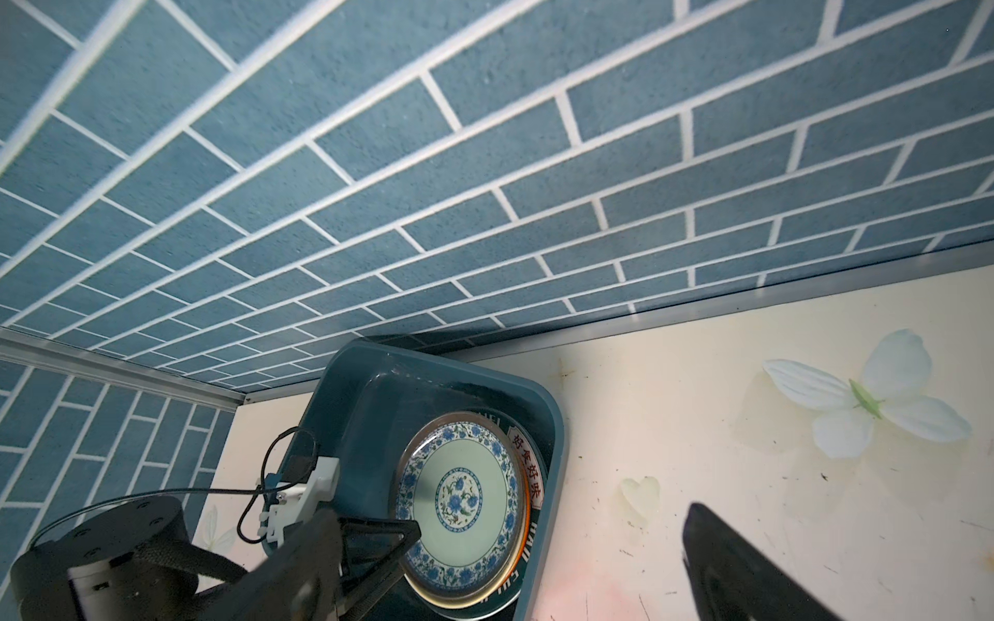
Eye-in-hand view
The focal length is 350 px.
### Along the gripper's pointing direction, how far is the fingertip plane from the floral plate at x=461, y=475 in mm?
~192 mm

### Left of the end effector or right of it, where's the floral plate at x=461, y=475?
Left

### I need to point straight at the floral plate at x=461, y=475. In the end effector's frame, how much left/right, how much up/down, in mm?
Left by 44 mm; down by 204 mm

